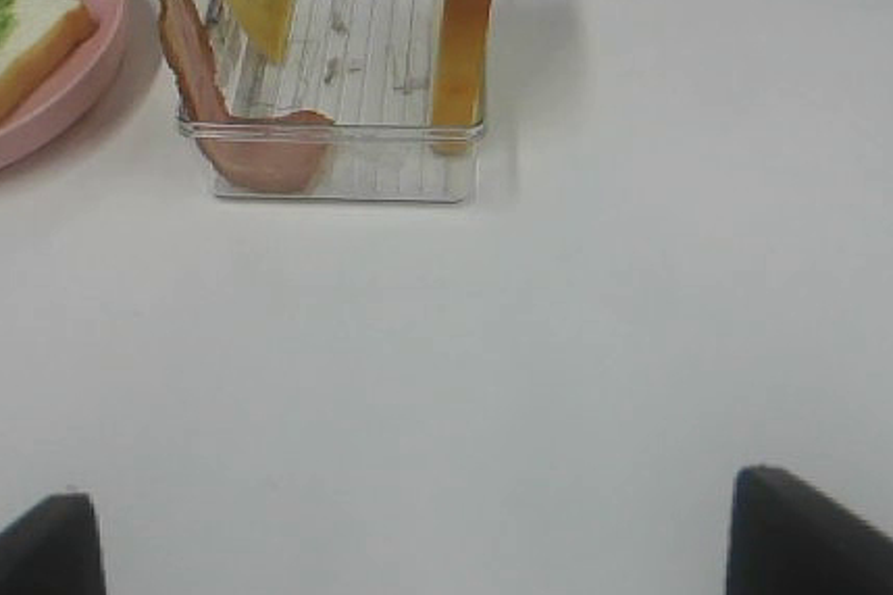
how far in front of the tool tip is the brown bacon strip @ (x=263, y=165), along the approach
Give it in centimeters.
Approx. 34.8 centimeters.

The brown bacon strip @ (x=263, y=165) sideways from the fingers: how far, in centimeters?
My estimate is 5.3 centimeters left.

